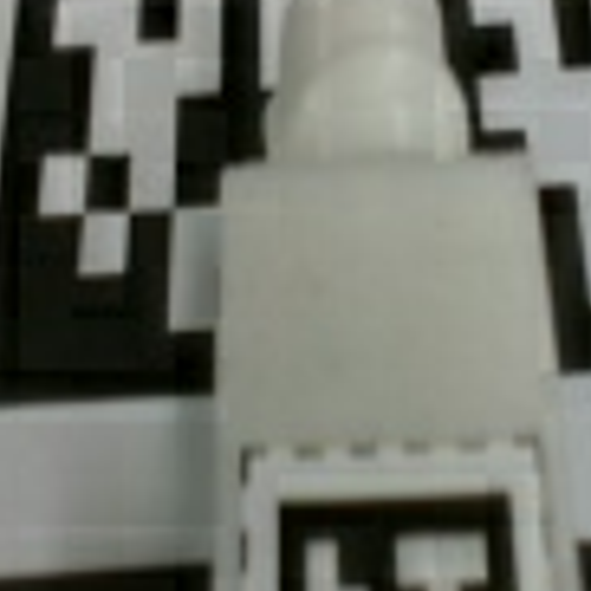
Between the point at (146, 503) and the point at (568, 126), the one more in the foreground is the point at (146, 503).
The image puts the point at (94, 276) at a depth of 138mm.
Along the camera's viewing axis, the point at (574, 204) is 139mm out.
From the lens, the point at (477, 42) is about 151mm away.
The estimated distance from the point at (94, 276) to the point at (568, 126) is 67mm.
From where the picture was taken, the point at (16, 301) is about 137mm away.
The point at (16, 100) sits 150mm from the camera.
